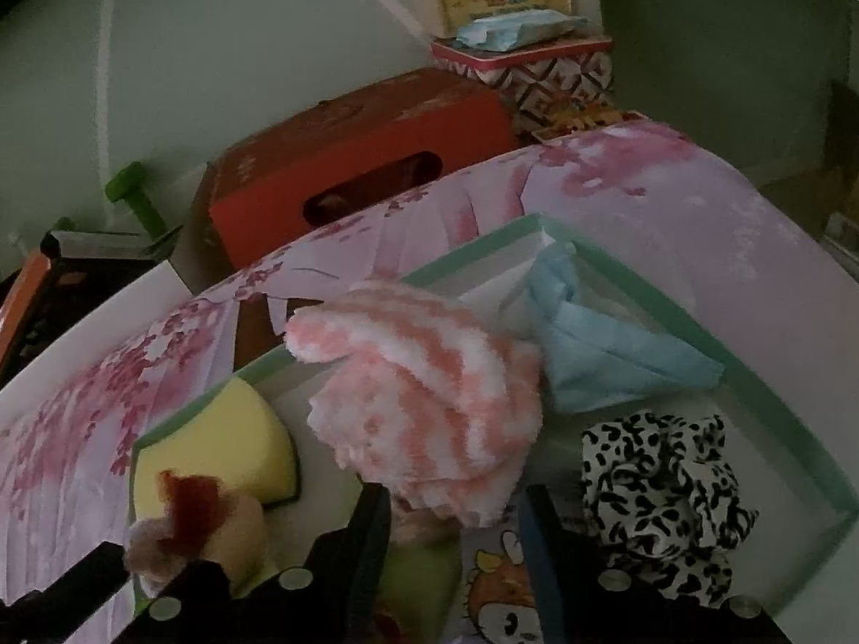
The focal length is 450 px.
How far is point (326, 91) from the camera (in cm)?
53.8
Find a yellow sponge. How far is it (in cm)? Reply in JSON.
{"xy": [234, 441], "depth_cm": 19.7}
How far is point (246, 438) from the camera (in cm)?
19.6
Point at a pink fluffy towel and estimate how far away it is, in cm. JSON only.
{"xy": [431, 405], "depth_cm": 14.4}
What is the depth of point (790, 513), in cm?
13.4
